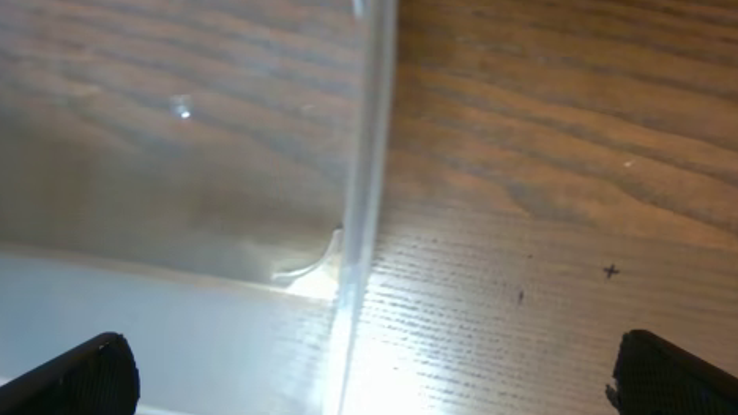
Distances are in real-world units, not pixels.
Straight-line distance, the point at (96, 207) to the point at (595, 67): 23.1 centimeters.
In this photo, of the point at (595, 67) and the point at (96, 207), the more distant one is the point at (96, 207).
The camera's distance to the point at (407, 205) comes out to 22.2 centimeters.
In this image, the depth of the point at (399, 179) is roughly 22.0 centimeters.
Looking through the camera, the point at (447, 104) is about 21.1 centimeters away.
